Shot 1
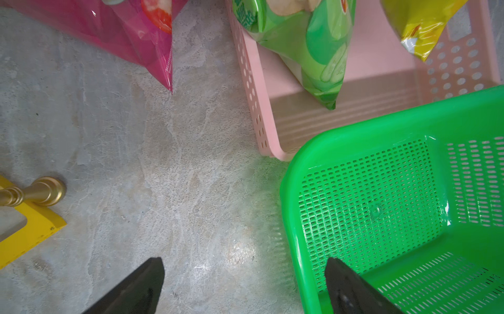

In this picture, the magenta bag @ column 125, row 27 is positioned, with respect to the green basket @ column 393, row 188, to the left.
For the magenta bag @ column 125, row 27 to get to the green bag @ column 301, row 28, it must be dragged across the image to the right.
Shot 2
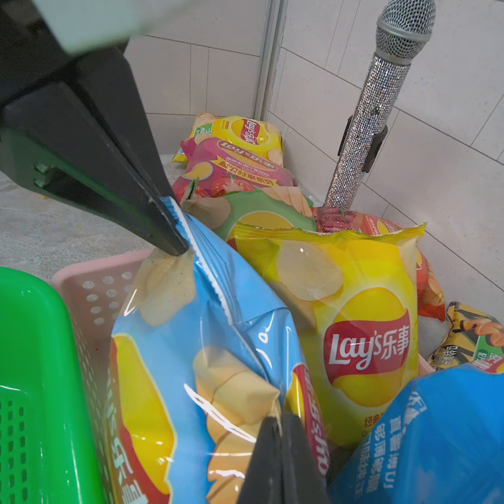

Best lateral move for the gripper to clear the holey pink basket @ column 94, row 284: right.
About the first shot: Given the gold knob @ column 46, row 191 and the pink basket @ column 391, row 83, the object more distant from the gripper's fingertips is the pink basket.
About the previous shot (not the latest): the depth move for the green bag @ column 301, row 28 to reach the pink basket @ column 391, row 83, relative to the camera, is farther
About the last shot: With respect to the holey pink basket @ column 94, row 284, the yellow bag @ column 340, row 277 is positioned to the right in the frame.
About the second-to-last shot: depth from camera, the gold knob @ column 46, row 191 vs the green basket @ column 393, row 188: closer
